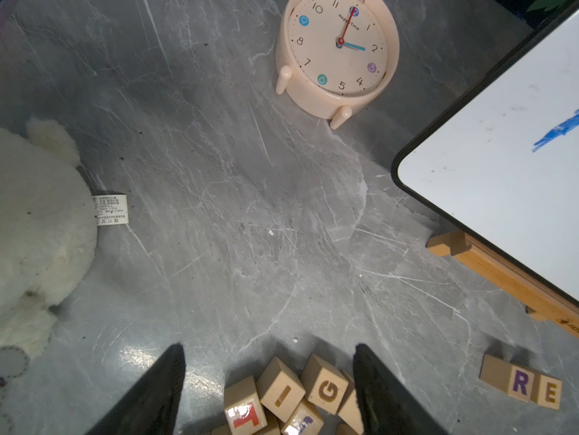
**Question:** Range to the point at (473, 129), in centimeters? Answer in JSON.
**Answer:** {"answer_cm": 17.6}

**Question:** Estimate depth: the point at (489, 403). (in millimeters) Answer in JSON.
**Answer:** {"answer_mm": 295}

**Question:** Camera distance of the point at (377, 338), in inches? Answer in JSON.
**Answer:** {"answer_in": 10.5}

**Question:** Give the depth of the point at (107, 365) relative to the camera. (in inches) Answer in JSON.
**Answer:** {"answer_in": 7.9}

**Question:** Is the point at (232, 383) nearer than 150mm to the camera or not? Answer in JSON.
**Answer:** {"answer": false}

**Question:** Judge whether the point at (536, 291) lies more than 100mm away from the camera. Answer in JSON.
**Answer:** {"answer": true}

